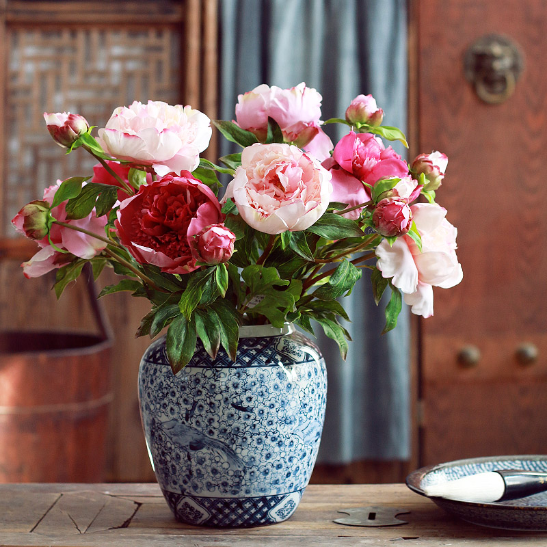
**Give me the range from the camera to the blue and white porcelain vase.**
1.21 meters from the camera.

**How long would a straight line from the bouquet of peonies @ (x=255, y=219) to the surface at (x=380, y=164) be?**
About 0.18 meters, straight-line.

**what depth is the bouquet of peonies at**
1.13 meters.

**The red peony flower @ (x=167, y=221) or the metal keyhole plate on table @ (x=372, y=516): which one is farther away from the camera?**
That would be the metal keyhole plate on table.

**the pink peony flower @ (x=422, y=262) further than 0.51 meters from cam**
Yes.

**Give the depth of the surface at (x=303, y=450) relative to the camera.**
Maybe 1.26 meters.

